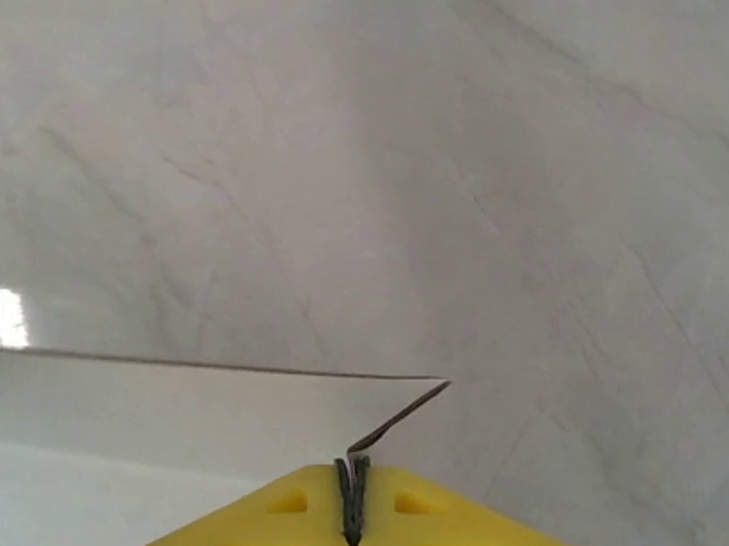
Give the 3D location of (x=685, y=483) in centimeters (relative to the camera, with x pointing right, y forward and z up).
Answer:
(11.0, 24.4, -7.2)

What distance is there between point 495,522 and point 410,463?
180 mm

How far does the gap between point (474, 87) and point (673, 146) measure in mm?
82

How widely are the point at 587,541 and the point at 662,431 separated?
0.153 feet

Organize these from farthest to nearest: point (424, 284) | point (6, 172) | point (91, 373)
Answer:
1. point (6, 172)
2. point (424, 284)
3. point (91, 373)

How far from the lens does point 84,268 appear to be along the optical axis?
27.5 cm

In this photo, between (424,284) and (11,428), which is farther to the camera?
(424,284)

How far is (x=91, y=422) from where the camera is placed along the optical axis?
0.376 ft

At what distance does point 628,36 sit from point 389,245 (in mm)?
136

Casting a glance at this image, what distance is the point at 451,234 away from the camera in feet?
0.892

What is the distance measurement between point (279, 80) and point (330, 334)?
112 millimetres

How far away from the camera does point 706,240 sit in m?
0.267

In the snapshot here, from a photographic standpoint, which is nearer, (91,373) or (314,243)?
(91,373)

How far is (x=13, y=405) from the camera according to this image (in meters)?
0.113

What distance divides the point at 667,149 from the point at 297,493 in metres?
0.245

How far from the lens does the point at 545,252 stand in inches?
10.57

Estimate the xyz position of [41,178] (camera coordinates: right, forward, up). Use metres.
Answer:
(-0.136, 0.286, 0.040)

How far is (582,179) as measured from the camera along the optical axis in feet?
0.904

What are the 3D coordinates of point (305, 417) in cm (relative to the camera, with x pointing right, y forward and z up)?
(-0.9, 10.7, -2.2)

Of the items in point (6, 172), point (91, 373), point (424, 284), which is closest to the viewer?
point (91, 373)

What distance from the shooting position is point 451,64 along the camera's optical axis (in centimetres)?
29.2

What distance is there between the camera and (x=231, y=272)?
0.272 m
